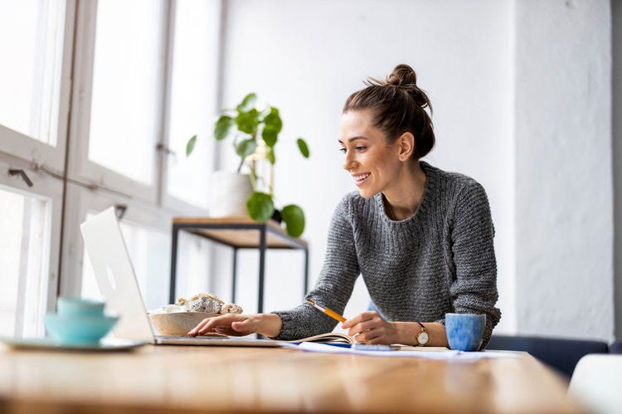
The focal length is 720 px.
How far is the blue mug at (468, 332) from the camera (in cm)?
123.8
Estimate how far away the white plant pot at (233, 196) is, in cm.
275.2
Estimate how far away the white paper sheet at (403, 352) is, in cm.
113.6
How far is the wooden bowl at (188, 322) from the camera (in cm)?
142.1
